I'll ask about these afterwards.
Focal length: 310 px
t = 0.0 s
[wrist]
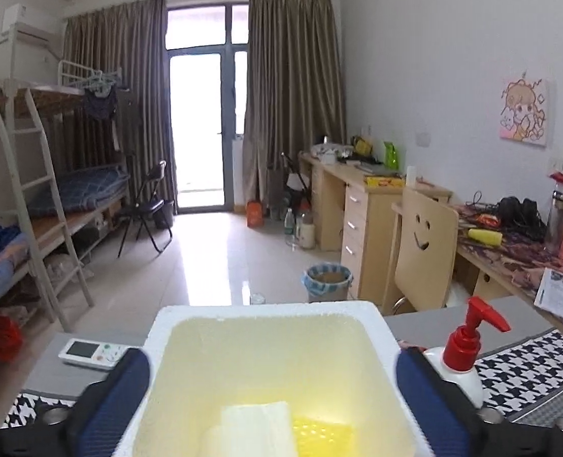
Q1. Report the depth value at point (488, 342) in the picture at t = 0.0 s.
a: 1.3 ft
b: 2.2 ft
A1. a

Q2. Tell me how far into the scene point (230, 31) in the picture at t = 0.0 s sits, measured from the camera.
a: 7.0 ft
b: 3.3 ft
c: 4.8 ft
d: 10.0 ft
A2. d

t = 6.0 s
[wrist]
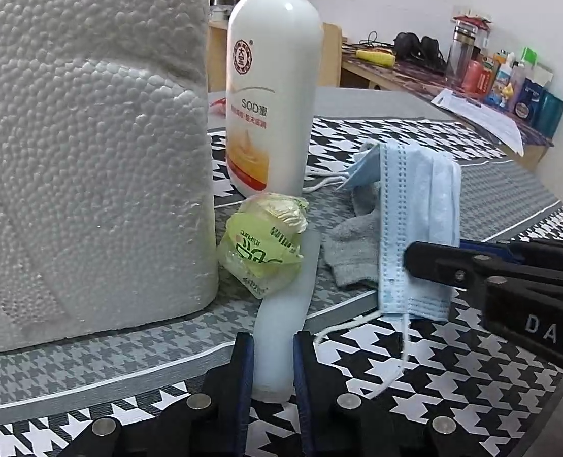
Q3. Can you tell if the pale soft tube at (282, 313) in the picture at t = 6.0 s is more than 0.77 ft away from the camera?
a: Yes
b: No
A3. b

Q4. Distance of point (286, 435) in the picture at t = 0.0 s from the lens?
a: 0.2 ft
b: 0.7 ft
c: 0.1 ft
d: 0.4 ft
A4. b

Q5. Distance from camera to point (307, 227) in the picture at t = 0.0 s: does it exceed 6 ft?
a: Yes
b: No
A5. a

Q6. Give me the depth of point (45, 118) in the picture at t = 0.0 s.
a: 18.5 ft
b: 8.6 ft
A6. b

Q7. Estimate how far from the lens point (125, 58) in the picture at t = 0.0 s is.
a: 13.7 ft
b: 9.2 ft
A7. b

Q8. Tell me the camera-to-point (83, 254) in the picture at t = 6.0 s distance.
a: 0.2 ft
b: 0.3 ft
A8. b

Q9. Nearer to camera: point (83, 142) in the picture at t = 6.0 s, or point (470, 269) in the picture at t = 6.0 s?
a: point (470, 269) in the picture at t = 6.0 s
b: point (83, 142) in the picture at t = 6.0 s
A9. b

